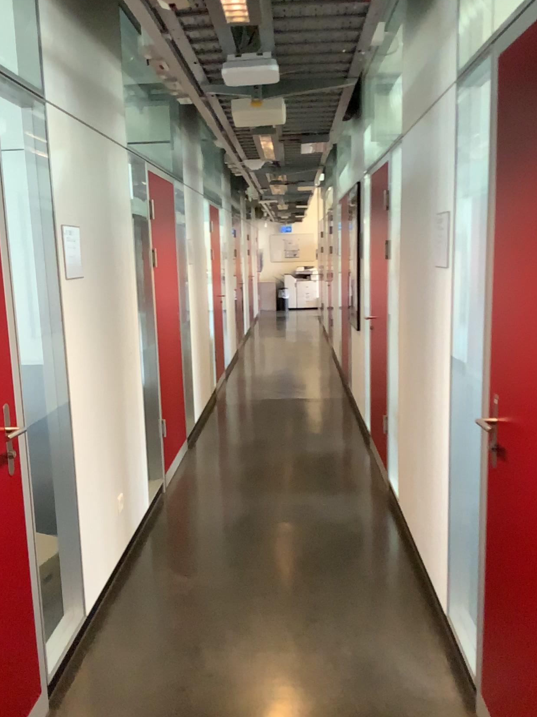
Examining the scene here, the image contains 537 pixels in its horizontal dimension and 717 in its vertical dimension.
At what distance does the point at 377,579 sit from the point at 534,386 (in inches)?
70.4

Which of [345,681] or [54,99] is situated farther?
[54,99]

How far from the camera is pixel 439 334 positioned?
9.94 feet

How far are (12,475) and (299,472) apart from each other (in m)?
2.94

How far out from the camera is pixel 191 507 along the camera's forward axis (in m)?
4.27

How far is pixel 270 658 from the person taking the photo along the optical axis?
268cm

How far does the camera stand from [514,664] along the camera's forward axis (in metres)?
1.87

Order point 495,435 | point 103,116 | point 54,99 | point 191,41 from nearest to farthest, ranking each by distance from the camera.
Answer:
point 495,435 < point 191,41 < point 54,99 < point 103,116

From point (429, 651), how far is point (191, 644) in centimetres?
94

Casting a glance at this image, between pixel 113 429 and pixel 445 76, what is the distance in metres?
2.21

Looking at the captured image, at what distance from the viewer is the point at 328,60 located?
2748mm

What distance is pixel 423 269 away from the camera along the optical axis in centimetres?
328

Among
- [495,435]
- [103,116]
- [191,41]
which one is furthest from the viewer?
[103,116]

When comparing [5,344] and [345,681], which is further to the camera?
[345,681]

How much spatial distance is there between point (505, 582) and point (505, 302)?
784 millimetres

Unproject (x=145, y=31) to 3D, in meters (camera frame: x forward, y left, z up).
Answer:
(2.41, 0.42, 1.13)

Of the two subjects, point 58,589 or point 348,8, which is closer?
point 348,8

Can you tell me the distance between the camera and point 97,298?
323cm

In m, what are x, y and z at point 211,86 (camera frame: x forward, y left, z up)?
(3.09, 0.25, 1.21)

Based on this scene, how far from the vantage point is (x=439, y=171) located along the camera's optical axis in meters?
2.94

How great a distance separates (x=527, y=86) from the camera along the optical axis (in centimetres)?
170

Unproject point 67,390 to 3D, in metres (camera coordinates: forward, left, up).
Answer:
(2.77, 0.81, -0.13)

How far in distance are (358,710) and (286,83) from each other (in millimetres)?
2501
